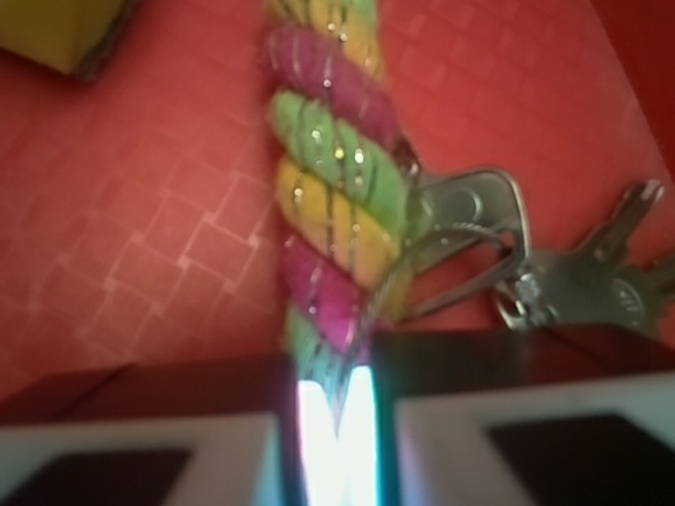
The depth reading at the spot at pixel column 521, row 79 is 8cm.
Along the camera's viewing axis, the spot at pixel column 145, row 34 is 7cm out.
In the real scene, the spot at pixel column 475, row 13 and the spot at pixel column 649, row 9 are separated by 3cm, point to point.
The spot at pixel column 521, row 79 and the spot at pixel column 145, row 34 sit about 6cm from each other.
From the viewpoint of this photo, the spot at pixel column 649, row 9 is 7cm away.
